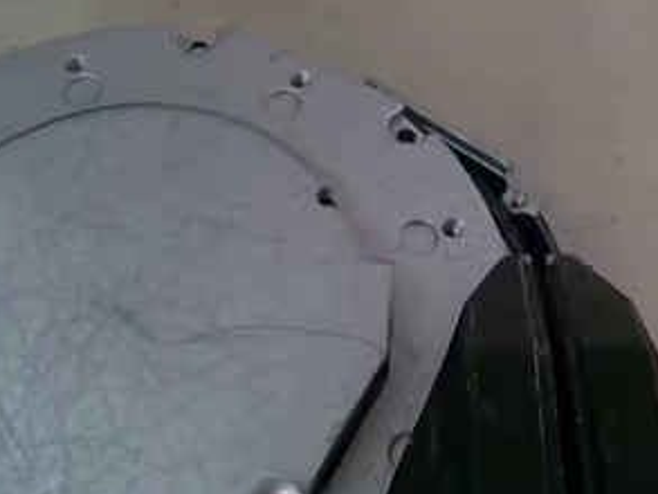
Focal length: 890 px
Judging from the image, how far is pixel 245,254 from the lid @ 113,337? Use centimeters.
Roughly 1.6 centimeters.
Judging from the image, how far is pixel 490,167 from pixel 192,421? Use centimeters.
Roughly 4.9 centimeters.
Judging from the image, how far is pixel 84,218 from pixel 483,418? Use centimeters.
Roughly 5.4 centimeters.
